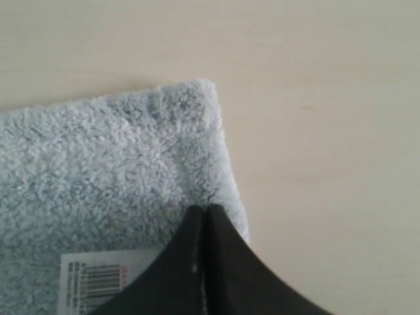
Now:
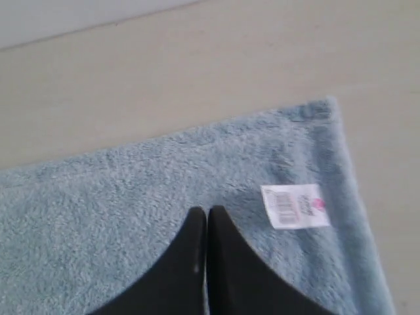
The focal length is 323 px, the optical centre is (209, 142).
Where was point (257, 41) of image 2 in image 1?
out of view
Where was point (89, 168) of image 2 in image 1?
out of view
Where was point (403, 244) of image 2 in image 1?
out of view
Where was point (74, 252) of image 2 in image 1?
out of view
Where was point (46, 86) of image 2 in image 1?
out of view
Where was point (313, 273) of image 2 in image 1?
out of view
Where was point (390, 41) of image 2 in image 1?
out of view
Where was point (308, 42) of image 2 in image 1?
out of view
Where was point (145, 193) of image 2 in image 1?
out of view
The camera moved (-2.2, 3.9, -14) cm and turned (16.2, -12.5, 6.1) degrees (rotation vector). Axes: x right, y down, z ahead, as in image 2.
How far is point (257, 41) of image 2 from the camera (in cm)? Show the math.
Same point in image 1: out of view, so can't triangulate
Depth ≈ 31.1 cm
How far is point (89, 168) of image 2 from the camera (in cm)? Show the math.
Same point in image 1: out of view, so can't triangulate
Depth ≈ 28.3 cm
